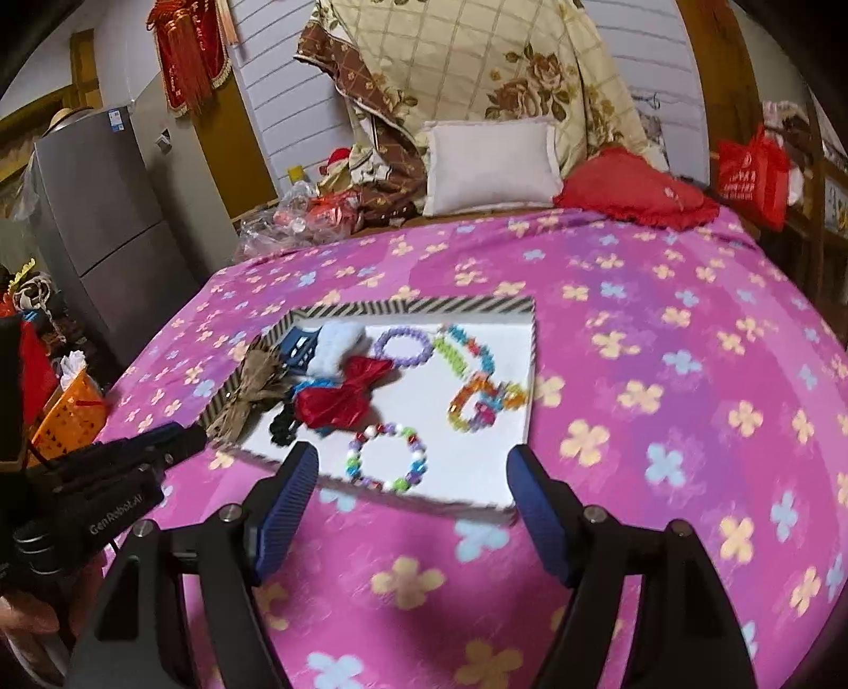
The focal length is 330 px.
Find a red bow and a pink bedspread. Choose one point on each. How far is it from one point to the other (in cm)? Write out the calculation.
Red bow: at (339, 407), depth ≈ 28.6 cm
Pink bedspread: at (676, 393), depth ≈ 21.4 cm
Gap in the image plane ≈ 29.9 cm
Depth gap = 28.6 - 21.4 = 7.2 cm
Total distance = √(gap in the image plane² + depth gap²) = √(29.9² + 7.2²) = 30.8 cm
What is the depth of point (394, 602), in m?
0.17
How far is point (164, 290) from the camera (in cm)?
115.4
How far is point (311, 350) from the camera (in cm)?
37.4
